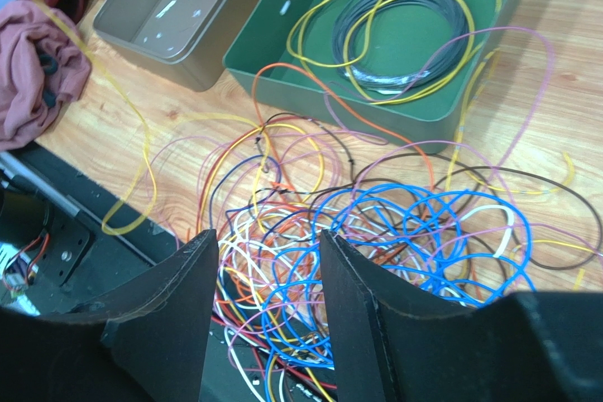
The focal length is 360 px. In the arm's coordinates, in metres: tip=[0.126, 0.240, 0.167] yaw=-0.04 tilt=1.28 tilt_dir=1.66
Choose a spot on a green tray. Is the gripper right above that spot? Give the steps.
Green tray: pixel (410, 29)
Going straight down, the gripper lands at: (347, 288)
Gap right in the image ≈ 0.079 m
Gap up in the image ≈ 0.230 m
Image right, in the arm's axes = (cos(yaw), sin(yaw)) = (cos(-0.04), sin(-0.04)) = (0.999, -0.040)
Image up, in the arm's axes = (-sin(yaw), cos(yaw)) = (0.040, 0.999)
Move = gap right × image right + gap up × image up = 0.079 × (0.999, -0.040) + 0.230 × (0.040, 0.999) = (0.088, 0.227) m
New position = tip + move = (0.126, 0.240) + (0.088, 0.227) = (0.214, 0.467) m
Length of the move = √(0.088² + 0.227²) = 0.243 m
Lined up (within 0.02 m)? 0.243 ≥ 0.02, so no
